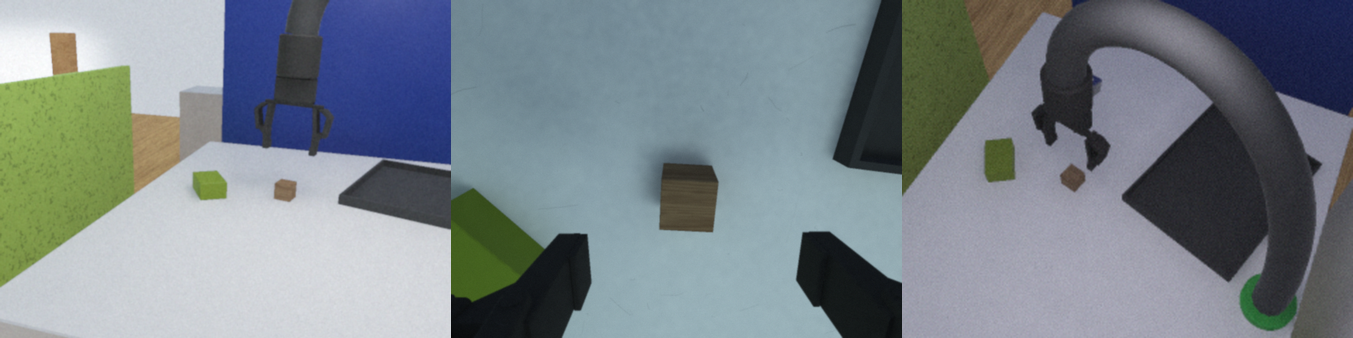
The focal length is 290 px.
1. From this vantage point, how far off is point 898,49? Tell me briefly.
Depth: 16.5 cm.
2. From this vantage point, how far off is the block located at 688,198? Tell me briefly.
Depth: 16.2 cm.
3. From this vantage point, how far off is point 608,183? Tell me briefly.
Depth: 19.3 cm.
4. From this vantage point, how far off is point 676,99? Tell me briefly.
Depth: 17.6 cm.
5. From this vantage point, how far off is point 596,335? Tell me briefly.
Depth: 23.3 cm.
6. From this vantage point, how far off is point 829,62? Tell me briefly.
Depth: 17.0 cm.
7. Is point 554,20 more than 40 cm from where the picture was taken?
no
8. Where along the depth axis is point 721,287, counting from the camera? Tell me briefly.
Estimated at 21.9 cm.
